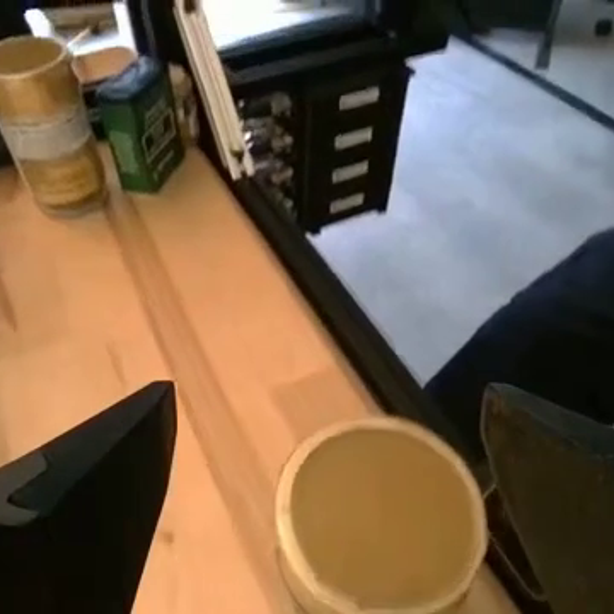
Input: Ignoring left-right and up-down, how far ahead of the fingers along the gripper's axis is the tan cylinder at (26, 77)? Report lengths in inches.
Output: 10.7
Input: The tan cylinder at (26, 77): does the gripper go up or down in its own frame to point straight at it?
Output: up
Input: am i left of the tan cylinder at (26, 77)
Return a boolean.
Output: False
